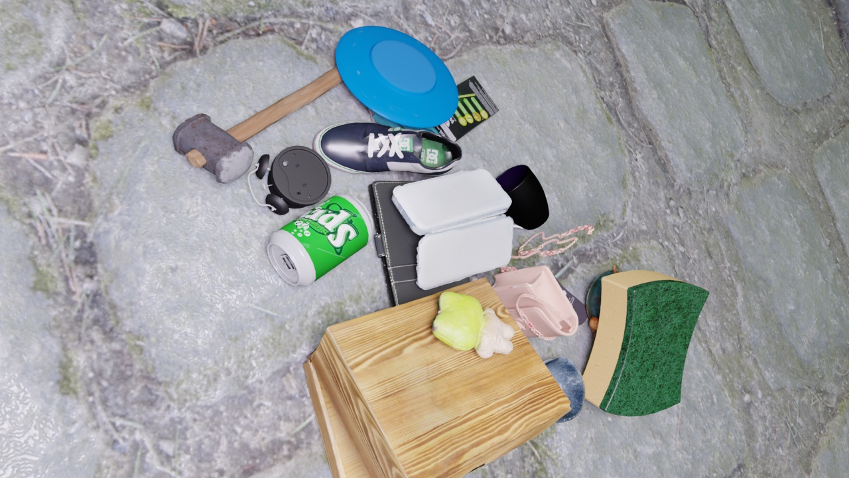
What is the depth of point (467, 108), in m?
1.075
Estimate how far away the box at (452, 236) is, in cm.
98.1
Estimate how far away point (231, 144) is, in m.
0.868
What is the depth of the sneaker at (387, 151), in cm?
95.4
